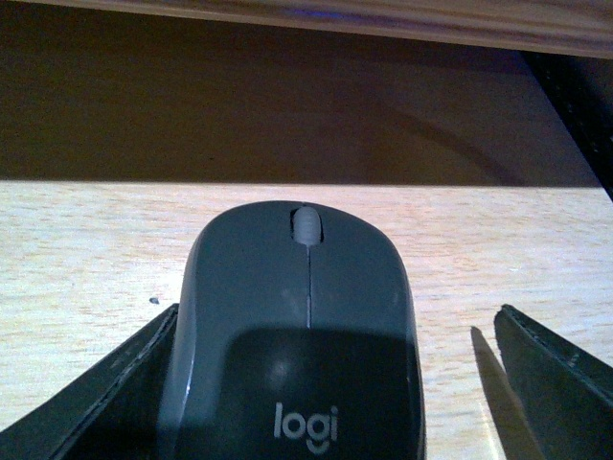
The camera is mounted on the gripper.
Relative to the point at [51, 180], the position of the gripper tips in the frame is lower.
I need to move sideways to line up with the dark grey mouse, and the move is 1.0 centimetres left.
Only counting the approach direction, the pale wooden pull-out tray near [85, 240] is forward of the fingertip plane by 2.1 centimetres.
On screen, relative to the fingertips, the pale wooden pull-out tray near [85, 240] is higher.
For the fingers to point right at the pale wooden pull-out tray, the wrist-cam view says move up.
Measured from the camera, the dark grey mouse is 8.0 centimetres away.
